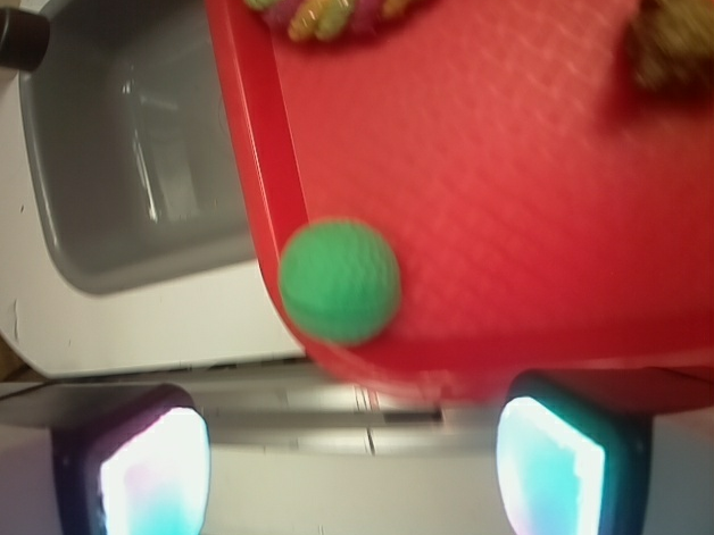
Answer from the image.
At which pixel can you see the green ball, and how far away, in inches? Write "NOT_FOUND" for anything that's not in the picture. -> (338,282), 4.7 in
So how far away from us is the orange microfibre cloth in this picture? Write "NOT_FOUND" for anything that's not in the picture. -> NOT_FOUND
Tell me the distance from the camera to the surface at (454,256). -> Around 5.6 in.
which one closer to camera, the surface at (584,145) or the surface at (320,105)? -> The surface at (584,145).
